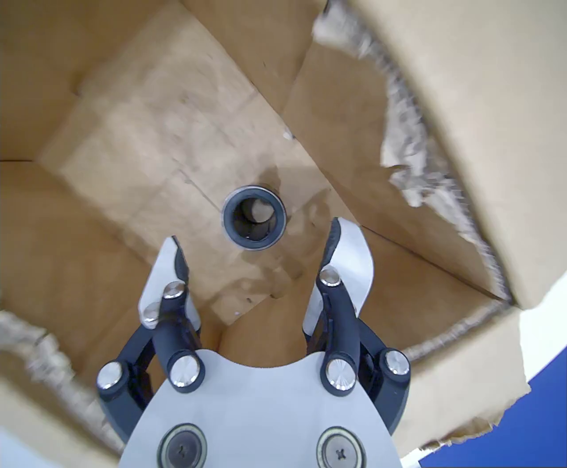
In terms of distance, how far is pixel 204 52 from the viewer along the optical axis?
0.192 m

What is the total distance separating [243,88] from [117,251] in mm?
211

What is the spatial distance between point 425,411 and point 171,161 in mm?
545

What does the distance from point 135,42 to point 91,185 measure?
146 millimetres

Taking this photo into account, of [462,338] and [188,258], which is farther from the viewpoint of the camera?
[462,338]

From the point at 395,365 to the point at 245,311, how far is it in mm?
214

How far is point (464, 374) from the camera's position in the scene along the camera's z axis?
12.37 inches

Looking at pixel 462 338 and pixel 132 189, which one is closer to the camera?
pixel 132 189

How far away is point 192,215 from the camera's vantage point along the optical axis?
23.4 cm

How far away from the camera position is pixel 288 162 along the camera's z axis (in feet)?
0.722

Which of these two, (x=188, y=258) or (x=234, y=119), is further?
(x=188, y=258)

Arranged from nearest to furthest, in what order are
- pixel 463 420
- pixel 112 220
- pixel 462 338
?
1. pixel 112 220
2. pixel 462 338
3. pixel 463 420

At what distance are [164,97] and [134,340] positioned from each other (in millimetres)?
212

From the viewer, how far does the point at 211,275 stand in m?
0.253

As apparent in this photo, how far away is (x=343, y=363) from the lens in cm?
6.8

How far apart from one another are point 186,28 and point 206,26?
20 millimetres

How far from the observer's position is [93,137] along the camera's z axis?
0.207 meters

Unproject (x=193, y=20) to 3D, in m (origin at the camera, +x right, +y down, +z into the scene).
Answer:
(-0.069, -0.191, 0.185)

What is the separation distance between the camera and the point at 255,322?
235mm

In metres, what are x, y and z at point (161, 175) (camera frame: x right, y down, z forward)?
(-0.113, -0.055, 0.222)

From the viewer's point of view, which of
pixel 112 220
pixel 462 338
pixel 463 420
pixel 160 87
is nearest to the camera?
pixel 160 87

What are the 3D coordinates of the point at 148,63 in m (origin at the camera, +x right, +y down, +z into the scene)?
(-0.113, -0.154, 0.191)
